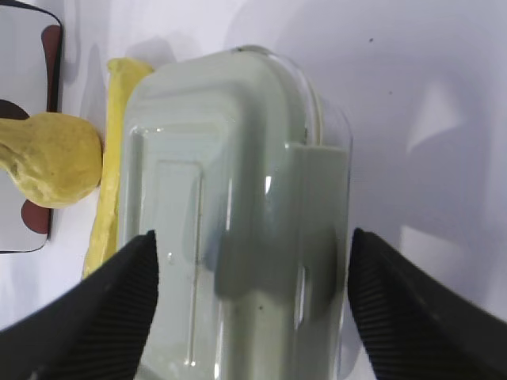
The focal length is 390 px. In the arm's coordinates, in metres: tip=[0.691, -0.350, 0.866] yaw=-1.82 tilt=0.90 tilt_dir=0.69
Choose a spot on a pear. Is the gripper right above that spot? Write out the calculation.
Pear: pixel (50, 150)
Where the gripper would land: (251, 256)
Offset right in the picture ~ -0.217 m
Offset up in the picture ~ 0.052 m
Picture right, in the arm's axes = (cos(yaw), sin(yaw)) = (cos(-1.82), sin(-1.82)) = (-0.247, -0.969)
Picture up, in the arm's axes = (-sin(yaw), cos(yaw)) = (0.969, -0.247)
Move = offset right * picture right + offset up * picture up = -0.217 * (-0.247, -0.969) + 0.052 * (0.969, -0.247) = (0.104, 0.197) m
Goal = tip + move = (0.691, -0.350) + (0.104, 0.197) = (0.795, -0.153) m
Distance to move = sqrt(0.104**2 + 0.197**2) = 0.223 m
Lined up (within 0.02 m)? 0.223 >= 0.02, so no
